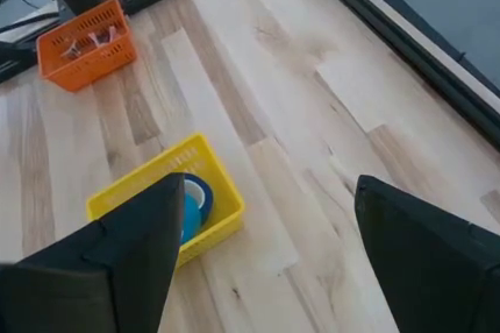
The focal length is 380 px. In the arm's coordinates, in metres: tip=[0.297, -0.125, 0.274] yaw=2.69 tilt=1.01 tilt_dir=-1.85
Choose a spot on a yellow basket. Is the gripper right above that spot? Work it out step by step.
Yellow basket: at (190, 157)
Spot straight below the gripper: (331, 330)
Gap right in the image ≈ -0.133 m
Gap up in the image ≈ 0.179 m
Image right, in the arm's axes = (cos(yaw), sin(yaw)) = (cos(2.69), sin(2.69)) = (-0.900, 0.436)
Image up, in the arm's axes = (-sin(yaw), cos(yaw)) = (-0.436, -0.900)
Move = gap right · image right + gap up · image up = -0.133 · (-0.900, 0.436) + 0.179 · (-0.436, -0.900) = (0.042, -0.219) m
New position = tip + move = (0.297, -0.125) + (0.042, -0.219) = (0.339, -0.344) m
Distance to move = √(0.042² + (-0.219)²) = 0.223 m
Lined up (within 0.02 m)? 0.223 ≥ 0.02, so no
